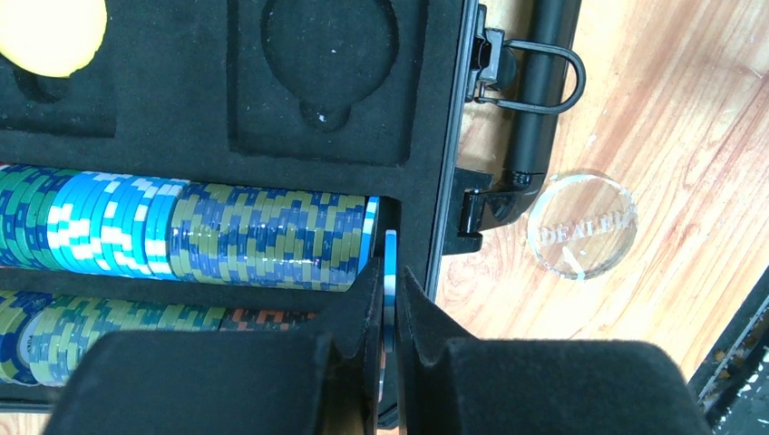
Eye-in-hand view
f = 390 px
Please estimate the fingertips' distance from the yellow disc at (52, 29). Give it in cm. around 14.6 centimetres
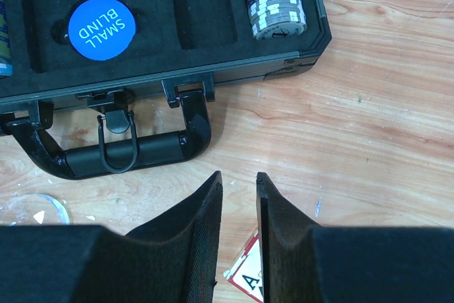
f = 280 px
Please estimate the fingertips' distance from the blue disc at (102, 24). Give it in cm. around 16.6 centimetres
